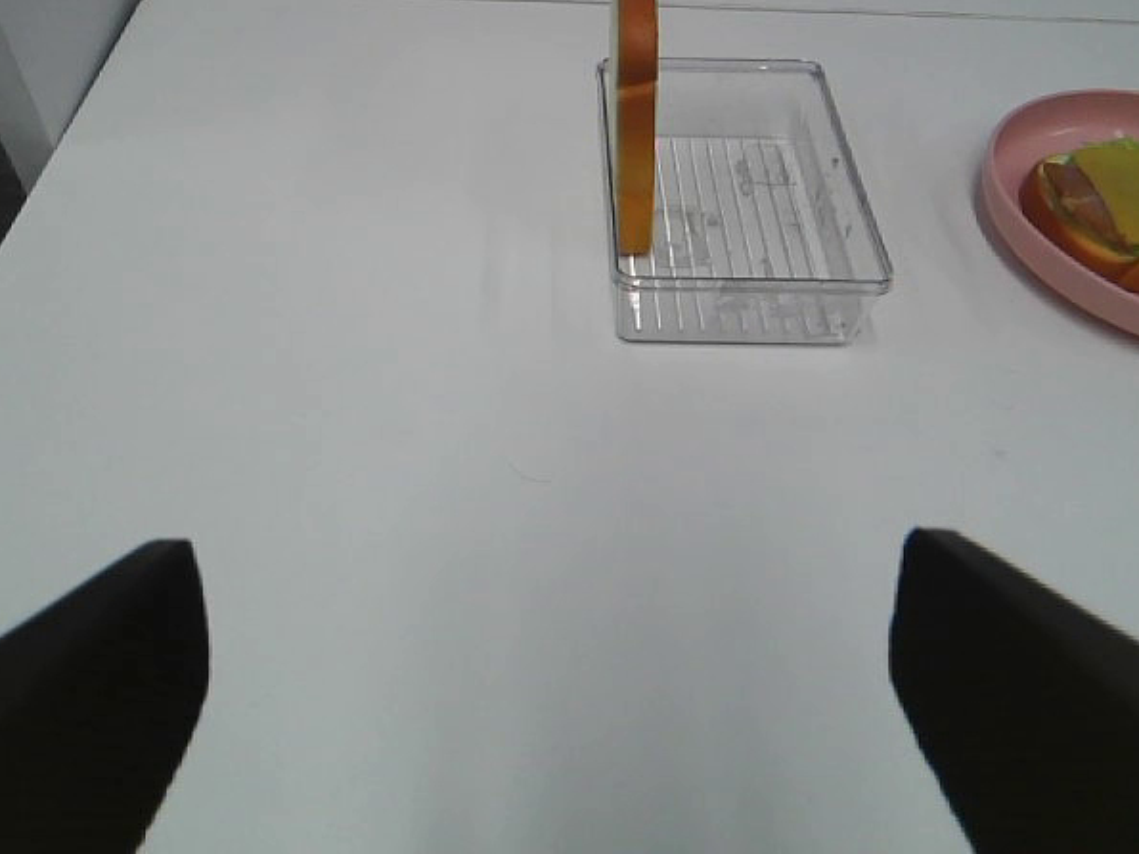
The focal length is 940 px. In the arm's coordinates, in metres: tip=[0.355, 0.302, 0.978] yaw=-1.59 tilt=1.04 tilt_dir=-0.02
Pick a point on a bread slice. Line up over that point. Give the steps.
Bread slice: at (634, 0)
Going straight down, the gripper lands: below the image
Error right in the image ≈ 0.045 m
Error up in the image ≈ 0.364 m
Image right, in the arm's axes = (cos(yaw), sin(yaw)) = (cos(-1.59), sin(-1.59)) = (-0.019, -1.000)
Image up, in the arm's axes = (-sin(yaw), cos(yaw)) = (1.000, -0.019)
Move = error right × image right + error up × image up = 0.045 × (-0.019, -1.000) + 0.364 × (1.000, -0.019) = (0.363, -0.052) m
New position = tip + move = (0.355, 0.302) + (0.363, -0.052) = (0.718, 0.250) m
Distance to move = √(0.363² + (-0.052)²) = 0.367 m
Lined up already (within 0.02 m)? 0.367 ≥ 0.02, so no
